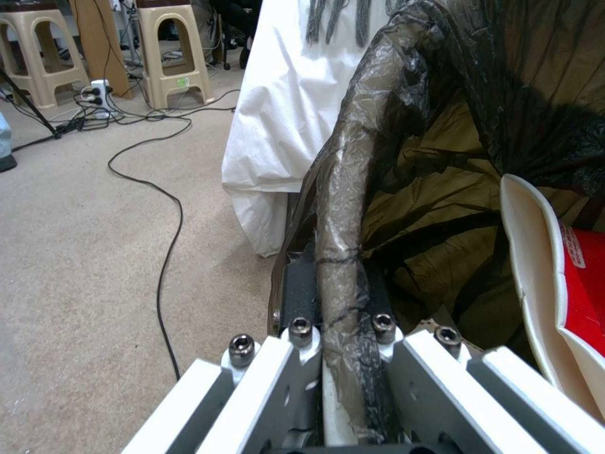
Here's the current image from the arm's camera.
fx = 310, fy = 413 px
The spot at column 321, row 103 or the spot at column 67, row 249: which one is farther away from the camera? the spot at column 67, row 249
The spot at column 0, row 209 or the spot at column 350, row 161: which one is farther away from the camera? the spot at column 0, row 209
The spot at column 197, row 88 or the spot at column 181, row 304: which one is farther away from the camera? the spot at column 197, row 88
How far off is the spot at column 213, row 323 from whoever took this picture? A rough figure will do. about 619mm
